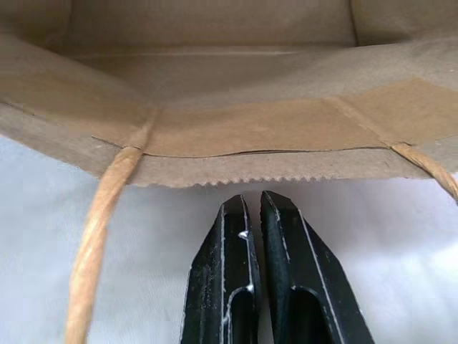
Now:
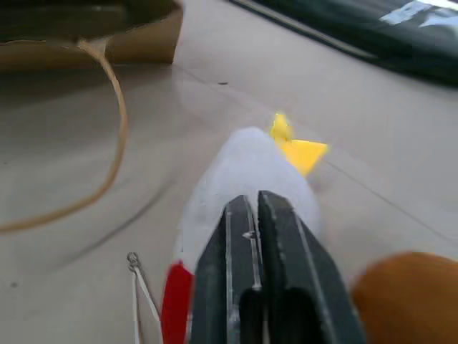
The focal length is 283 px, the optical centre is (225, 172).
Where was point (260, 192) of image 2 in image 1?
on the gripper
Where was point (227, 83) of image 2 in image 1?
out of view
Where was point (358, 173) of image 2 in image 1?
out of view
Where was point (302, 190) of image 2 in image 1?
out of view
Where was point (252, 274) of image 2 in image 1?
on the gripper
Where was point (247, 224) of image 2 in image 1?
on the gripper
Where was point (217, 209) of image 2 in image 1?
moved
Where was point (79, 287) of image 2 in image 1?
out of view
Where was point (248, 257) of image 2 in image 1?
on the gripper
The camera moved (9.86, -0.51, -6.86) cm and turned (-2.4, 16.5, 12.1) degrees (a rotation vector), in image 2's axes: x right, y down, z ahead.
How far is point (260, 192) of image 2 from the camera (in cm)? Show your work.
Match in image 1: it moves with the camera, so can't triangulate
Estimated depth ≈ 9.7 cm
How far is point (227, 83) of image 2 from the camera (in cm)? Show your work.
Match in image 1: out of view, so can't triangulate
Estimated depth ≈ 27.8 cm
